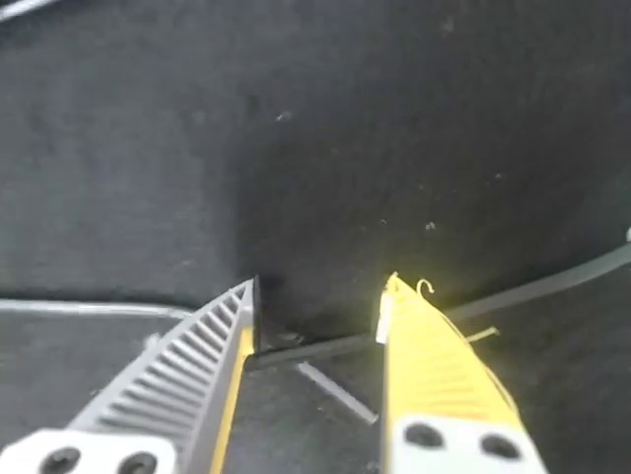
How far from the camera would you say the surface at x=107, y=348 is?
about 13.6 cm
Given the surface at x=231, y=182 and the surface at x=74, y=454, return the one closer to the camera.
the surface at x=74, y=454
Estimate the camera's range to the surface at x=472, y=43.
about 10.7 cm
